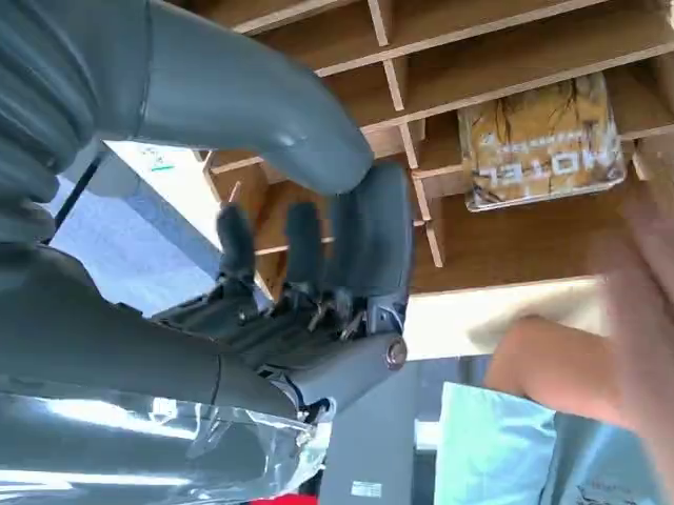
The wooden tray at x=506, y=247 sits 0.222 m from the camera.
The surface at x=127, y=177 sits 1.596 m from the camera.
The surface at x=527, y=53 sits 0.187 m from the camera.
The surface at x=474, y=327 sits 0.539 m from the camera.
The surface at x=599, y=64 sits 0.168 m from the camera.
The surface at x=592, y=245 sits 0.204 m from the camera.
